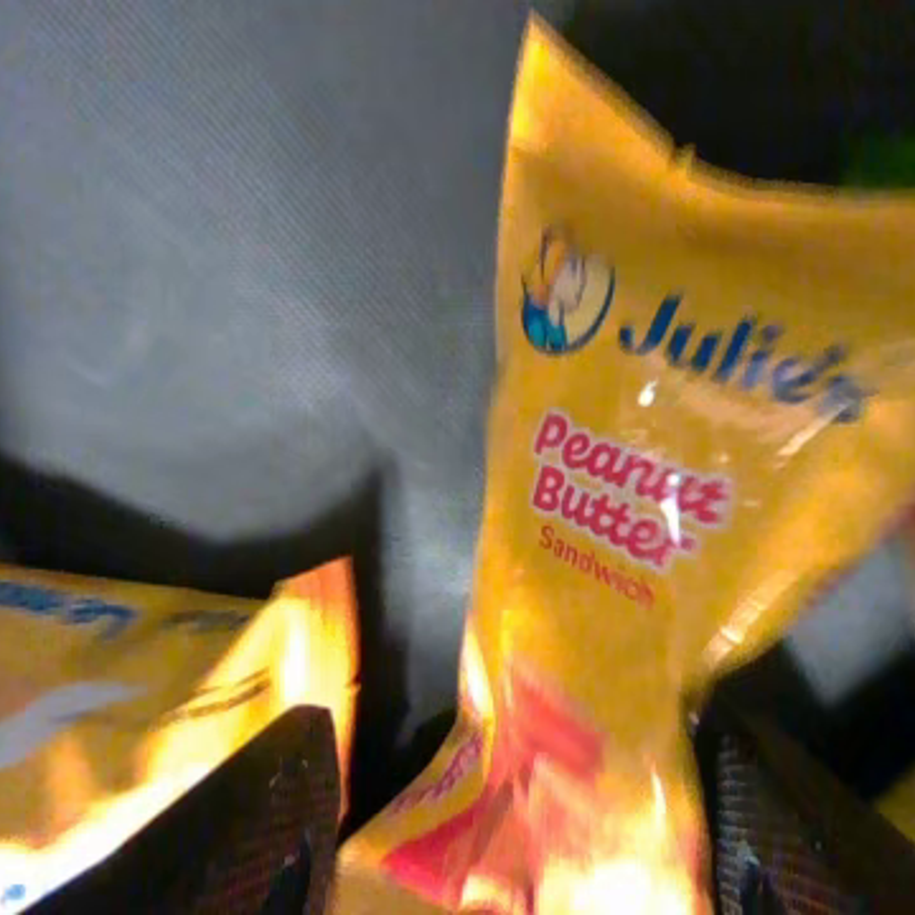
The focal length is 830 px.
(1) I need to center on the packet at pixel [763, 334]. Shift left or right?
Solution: right
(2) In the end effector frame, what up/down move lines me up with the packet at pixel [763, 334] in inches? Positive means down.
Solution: -2.0
